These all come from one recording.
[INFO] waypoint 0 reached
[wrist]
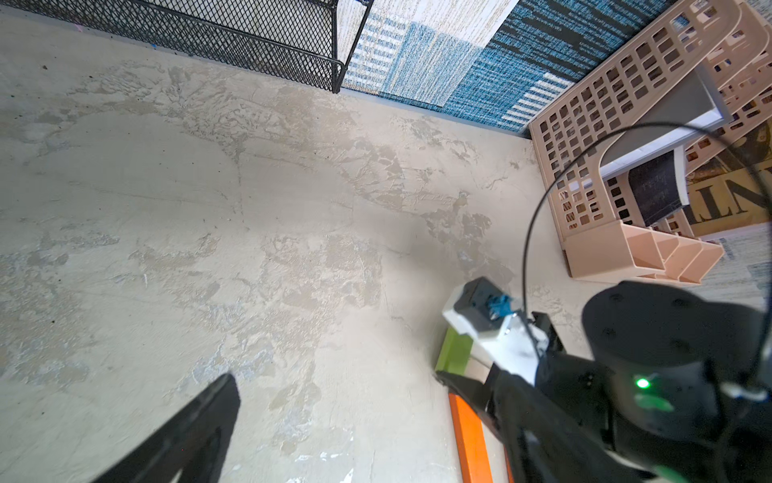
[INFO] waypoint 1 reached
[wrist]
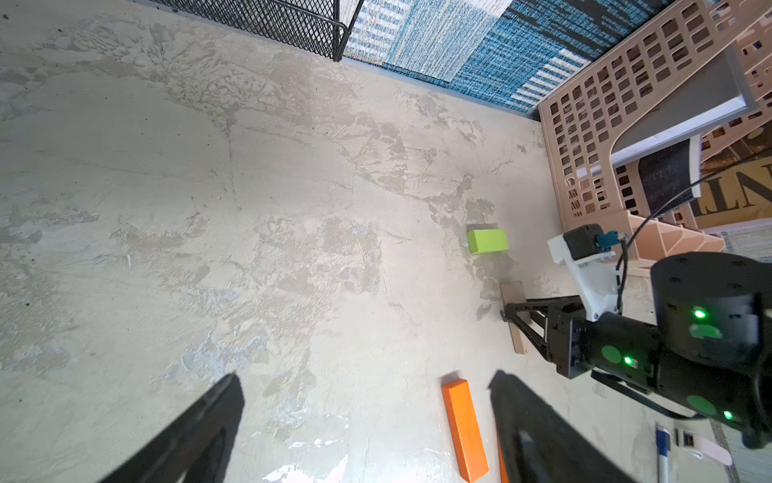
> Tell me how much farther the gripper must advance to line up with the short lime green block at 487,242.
27.0 cm
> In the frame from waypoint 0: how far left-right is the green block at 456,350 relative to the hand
right 9.1 cm
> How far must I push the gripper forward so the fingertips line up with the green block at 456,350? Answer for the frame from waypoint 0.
16.0 cm
